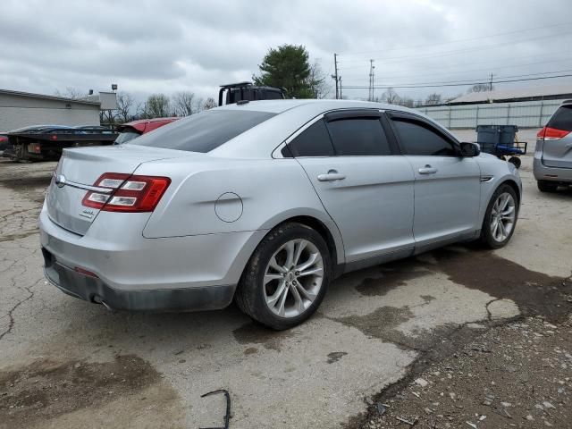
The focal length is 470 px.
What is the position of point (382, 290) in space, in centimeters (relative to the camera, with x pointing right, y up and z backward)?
(83, -65, -409)

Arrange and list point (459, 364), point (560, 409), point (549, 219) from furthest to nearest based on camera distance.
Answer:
point (549, 219), point (459, 364), point (560, 409)

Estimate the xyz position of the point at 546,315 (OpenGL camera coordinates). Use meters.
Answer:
(1.96, -0.76, -3.55)

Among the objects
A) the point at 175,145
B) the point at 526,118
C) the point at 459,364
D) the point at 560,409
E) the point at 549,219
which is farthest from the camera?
the point at 526,118

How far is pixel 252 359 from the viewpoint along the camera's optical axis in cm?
292

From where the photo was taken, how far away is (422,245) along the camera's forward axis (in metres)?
4.22

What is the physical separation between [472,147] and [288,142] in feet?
7.42

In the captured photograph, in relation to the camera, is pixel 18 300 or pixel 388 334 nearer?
pixel 388 334

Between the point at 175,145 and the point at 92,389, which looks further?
the point at 175,145

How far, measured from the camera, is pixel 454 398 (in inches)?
98.1

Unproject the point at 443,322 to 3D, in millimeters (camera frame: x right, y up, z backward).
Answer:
(1138, -777, -3412)

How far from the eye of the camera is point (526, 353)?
9.70ft

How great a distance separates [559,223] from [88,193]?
6217 millimetres

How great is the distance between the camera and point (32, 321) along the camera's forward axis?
11.5 feet

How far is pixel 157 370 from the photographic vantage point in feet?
9.27

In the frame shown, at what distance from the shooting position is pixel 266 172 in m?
3.05

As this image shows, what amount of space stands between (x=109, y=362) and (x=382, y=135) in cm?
269

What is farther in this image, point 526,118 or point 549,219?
point 526,118

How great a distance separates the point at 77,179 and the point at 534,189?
9.26m

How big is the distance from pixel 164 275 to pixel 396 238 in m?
2.04

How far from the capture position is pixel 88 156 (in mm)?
2992

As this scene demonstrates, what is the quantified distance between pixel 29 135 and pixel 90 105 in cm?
2363

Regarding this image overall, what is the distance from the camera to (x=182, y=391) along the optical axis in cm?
259
